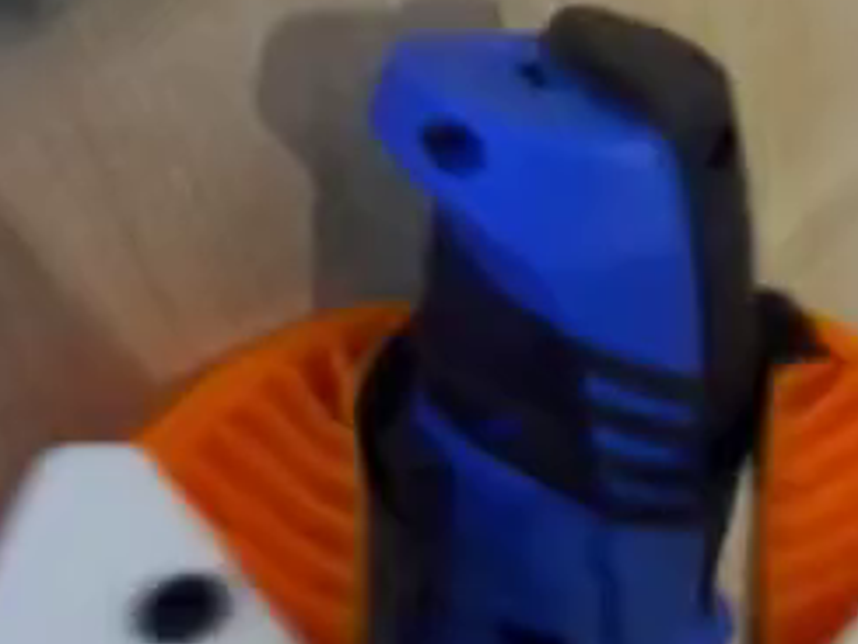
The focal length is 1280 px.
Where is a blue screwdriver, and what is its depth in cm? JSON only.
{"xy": [558, 330], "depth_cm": 16.5}
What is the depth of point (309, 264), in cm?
18.5
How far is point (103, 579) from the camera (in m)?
0.124
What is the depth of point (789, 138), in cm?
26.2
